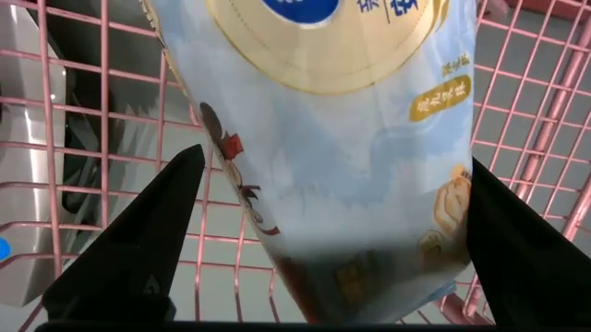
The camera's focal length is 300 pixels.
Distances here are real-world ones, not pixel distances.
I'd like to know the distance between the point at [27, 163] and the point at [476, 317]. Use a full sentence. The Euclidean distance from the point at [27, 163] to the point at [476, 317] measures 68.7 centimetres.
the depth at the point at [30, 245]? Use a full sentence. The distance from the camera to the point at [30, 245] is 56.8 centimetres.
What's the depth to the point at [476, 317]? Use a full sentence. From the lens, the point at [476, 317] is about 27.4 centimetres away.
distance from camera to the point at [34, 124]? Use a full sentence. Seen from the camera, the point at [34, 124] lies at a depth of 50.2 centimetres.
